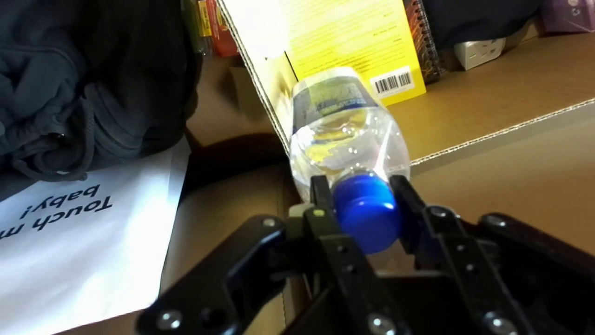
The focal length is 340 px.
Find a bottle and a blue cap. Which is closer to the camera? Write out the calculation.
Bottle: at (347, 147), depth ≈ 18.5 cm
Blue cap: at (368, 214), depth ≈ 14.7 cm
Depths: 14.7 < 18.5
Closer to the camera: blue cap
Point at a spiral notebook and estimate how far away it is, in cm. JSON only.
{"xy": [430, 63], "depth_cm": 43.6}
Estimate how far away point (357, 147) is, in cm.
18.4
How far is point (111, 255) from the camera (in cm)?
28.1
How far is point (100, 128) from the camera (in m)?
0.320
